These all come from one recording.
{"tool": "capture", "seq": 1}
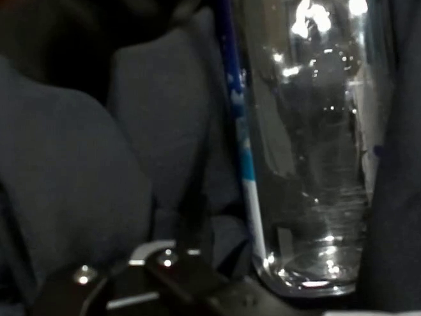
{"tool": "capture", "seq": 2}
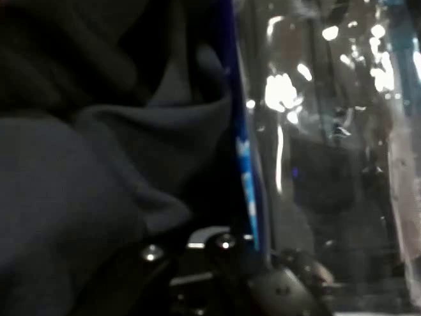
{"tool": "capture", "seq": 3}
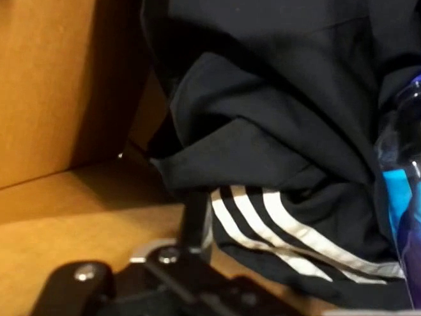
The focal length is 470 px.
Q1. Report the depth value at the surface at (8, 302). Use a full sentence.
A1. In this image, the depth of the surface at (8, 302) is roughly 6.8 in.

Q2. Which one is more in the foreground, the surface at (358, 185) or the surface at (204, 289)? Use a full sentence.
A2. Measured from the camera, the closer of the surface at (358, 185) and the surface at (204, 289) is the surface at (204, 289).

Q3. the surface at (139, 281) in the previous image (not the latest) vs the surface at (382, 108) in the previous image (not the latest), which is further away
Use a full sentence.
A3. Between the surface at (139, 281) in the previous image (not the latest) and the surface at (382, 108) in the previous image (not the latest), the greater distance from the camera belongs to the surface at (382, 108) in the previous image (not the latest).

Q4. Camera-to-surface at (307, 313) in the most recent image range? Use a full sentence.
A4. Looking through the camera, the surface at (307, 313) in the most recent image is about 10.1 in away.

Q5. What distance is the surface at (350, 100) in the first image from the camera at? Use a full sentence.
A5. Seen from the camera, the surface at (350, 100) in the first image lies at a depth of 6.3 in.

